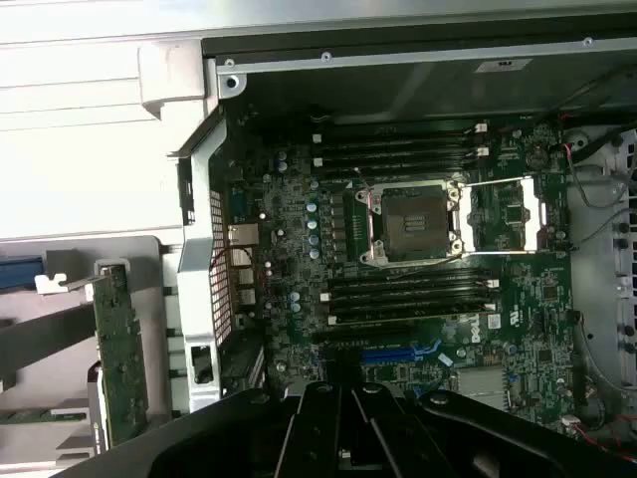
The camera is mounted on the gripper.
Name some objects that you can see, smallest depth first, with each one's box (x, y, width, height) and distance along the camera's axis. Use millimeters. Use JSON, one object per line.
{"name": "green circuit board", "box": [93, 265, 54, 181], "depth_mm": 311}
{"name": "green circuit board", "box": [0, 408, 87, 17], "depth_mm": 348}
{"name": "green circuit board", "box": [226, 124, 348, 307], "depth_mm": 358}

